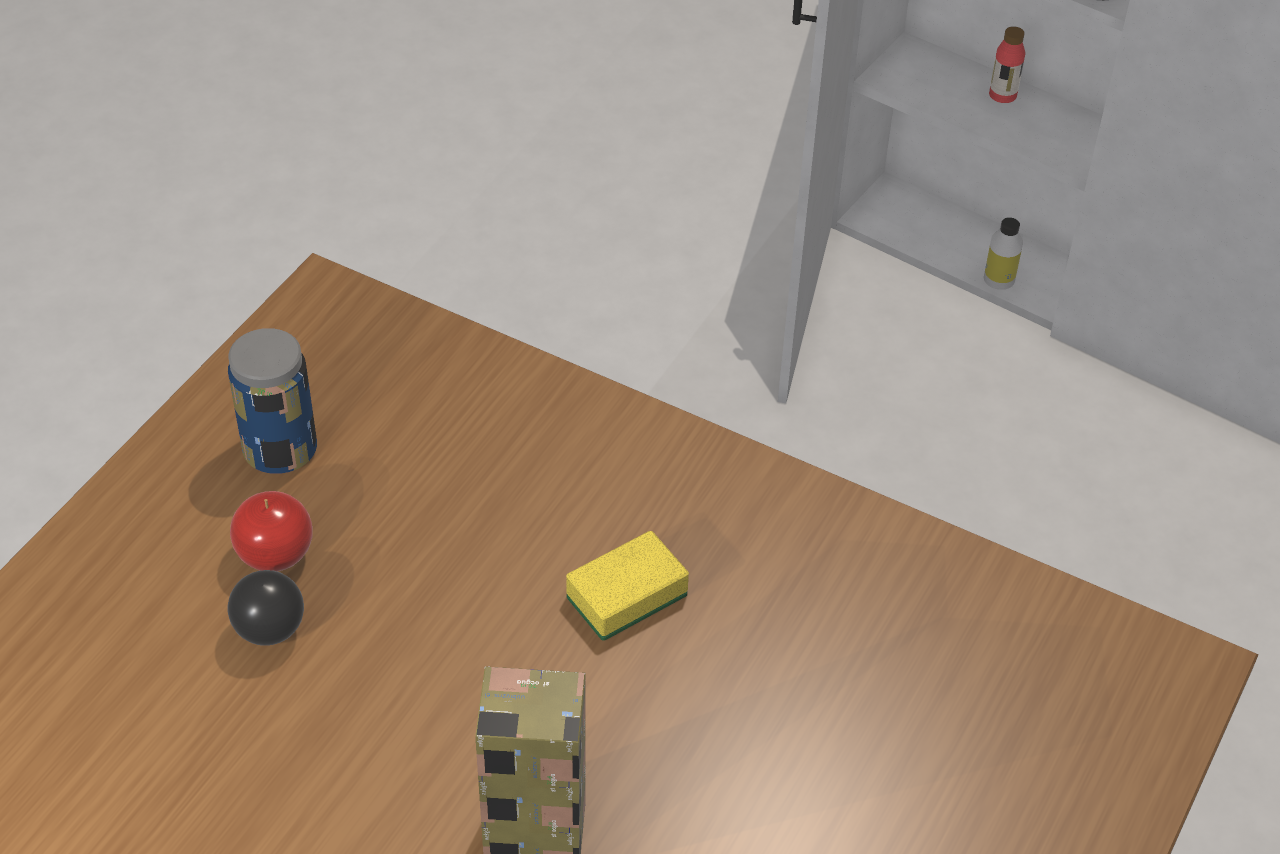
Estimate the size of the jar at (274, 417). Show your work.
Real size: about 14.3 cm
Endpoints: (260, 329), (284, 472)
Apparent size = sqrt((284 - 260)^2 + (472 - 329)^2) = 145 px
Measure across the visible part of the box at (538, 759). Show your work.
Real size: about 8.2 cm
Endpoints: (477, 759), (584, 760)
Apparent size = sqrt((584 - 477)^2 + (760 - 759)^2) = 107 px
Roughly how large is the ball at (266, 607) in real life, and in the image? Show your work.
Real size: about 6.6 cm
Endpoints: (266, 570), (266, 645)
Apparent size = 645 - 570 = 75 px
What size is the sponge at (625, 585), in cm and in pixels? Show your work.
Real size: about 10.2 cm
Endpoints: (578, 611), (676, 558)
Apparent size = sqrt((676 - 578)^2 + (611 - 558)^2) = 111 px
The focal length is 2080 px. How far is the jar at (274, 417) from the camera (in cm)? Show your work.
Depth = focal length * real size / apparent size = 2080 * 14.3 / 145 = 205.1 cm
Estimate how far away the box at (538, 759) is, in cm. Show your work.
Depth = focal length * real size / apparent size = 2080 * 8.2 / 107 = 159.4 cm
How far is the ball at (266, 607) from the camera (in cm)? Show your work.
Depth = focal length * real size / apparent size = 2080 * 6.6 / 75 = 183.0 cm
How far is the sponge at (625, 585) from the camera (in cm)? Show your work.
Depth = focal length * real size / apparent size = 2080 * 10.2 / 111 = 191.1 cm
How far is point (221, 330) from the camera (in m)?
3.352
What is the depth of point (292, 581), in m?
1.843
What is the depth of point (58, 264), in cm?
344.6
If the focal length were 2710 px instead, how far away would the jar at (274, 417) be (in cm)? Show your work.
Depth = focal length * real size / apparent size = 2710 * 14.3 / 145 = 267.3 cm
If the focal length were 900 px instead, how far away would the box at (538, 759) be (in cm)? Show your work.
Depth = focal length * real size / apparent size = 900 * 8.2 / 107 = 69.0 cm
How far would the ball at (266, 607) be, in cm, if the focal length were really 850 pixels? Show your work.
Depth = focal length * real size / apparent size = 850 * 6.6 / 75 = 74.8 cm
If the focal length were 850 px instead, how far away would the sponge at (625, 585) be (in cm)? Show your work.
Depth = focal length * real size / apparent size = 850 * 10.2 / 111 = 78.1 cm
